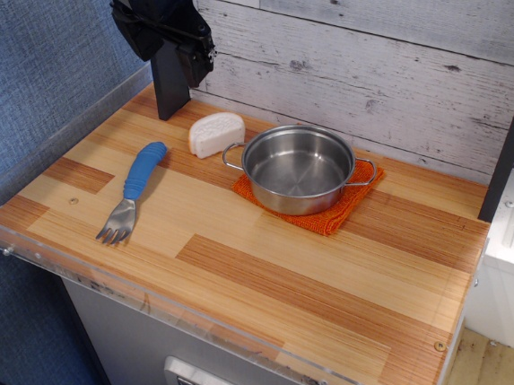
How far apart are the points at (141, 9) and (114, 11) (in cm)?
4.3
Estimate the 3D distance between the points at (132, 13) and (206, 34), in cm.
7.8
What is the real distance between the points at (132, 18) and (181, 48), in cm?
5.7
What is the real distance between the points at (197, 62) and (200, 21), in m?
0.033
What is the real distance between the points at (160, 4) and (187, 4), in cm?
2.5
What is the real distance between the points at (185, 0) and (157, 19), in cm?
2.8
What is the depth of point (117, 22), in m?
0.436
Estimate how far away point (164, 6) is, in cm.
39.6
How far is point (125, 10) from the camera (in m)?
0.428
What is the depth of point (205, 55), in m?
0.413
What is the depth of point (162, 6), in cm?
39.5
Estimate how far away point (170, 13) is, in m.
0.406
